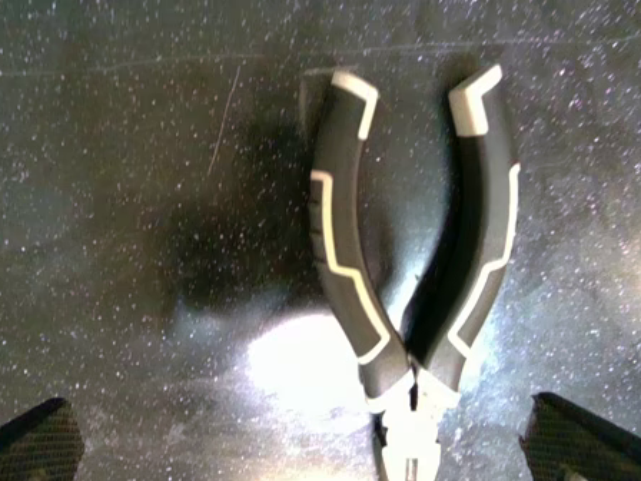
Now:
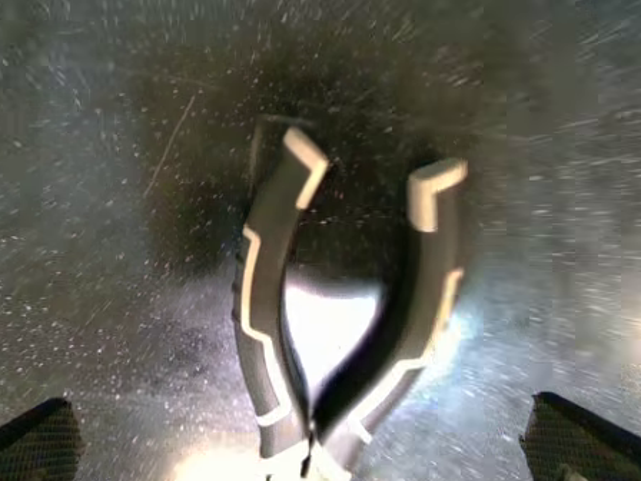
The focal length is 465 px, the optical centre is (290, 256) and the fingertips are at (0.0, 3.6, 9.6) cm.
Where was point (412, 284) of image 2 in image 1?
[478, 187]
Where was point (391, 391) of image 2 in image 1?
[480, 296]
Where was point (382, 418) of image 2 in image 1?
[479, 327]
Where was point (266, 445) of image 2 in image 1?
[372, 384]
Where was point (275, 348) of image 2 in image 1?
[365, 281]
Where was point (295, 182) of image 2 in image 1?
[353, 115]
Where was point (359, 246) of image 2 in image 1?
[415, 174]
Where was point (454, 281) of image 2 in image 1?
[515, 176]
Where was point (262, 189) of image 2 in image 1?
[322, 131]
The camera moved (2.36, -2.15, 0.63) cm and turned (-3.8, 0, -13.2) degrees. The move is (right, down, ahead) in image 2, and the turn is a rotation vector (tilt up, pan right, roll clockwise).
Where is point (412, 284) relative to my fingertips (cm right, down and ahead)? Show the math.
Match in image 1: (478, 187)
Lens distortion: small
With the camera's turn undone = (478, 187) rotated by (3.8, 0, 13.2) degrees = (494, 201)
Parallax in y = 201 - 284 = -83 px
Pixels from centre = 201 - 256 = -55 px
Depth = (focal length × move down - pixels from centre × move ahead) / parallax = (465 × (-2.15) - (-55) × 0.63) / (-83) = (-999.75 - (-34.65)) / (-83) = -965.1 / (-83) = 11.6 cm
Right of the camera = (x - centre x) × depth / focal length = (412 - 290) × 11.6 / 465 = 3.0 cm
Down from the camera = (y - centre y) × depth / focal length = (284 - 256) × 11.6 / 465 = 0.7 cm
From the fingertips = (right, down, depth) - fingertips = (3.0, 0.7, 11.6) - (0.0, 3.6, 9.6) = (3.0, -2.9, 2.0) cm
If I closed now, would that point be between the fingertips? no
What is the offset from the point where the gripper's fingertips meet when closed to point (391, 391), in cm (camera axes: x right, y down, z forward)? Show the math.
Match in image 1: (480, 296)
Lens distortion: small
With the camera's turn undone = (480, 296) rotated by (3.8, 0, 13.2) degrees = (468, 307)
Parallax in y = 307 - 391 = -84 px
Pixels from centre = 307 - 256 = 51 px
Depth = (focal length × move down - pixels from centre × move ahead) / parallax = (465 × (-2.15) - 51 × 0.63) / (-84) = (-999.75 - 32.13) / (-84) = -1031.88 / (-84) = 12.3 cm
Right of the camera = (x - centre x) × depth / focal length = (391 - 290) × 12.3 / 465 = 2.7 cm
Down from the camera = (y - centre y) × depth / focal length = (391 - 256) × 12.3 / 465 = 3.6 cm
From the fingertips = (right, down, depth) - fingertips = (2.7, 3.6, 12.3) - (0.0, 3.6, 9.6) = (2.7, 0.0, 2.7) cm
If I closed now, would that point be between the fingertips? no
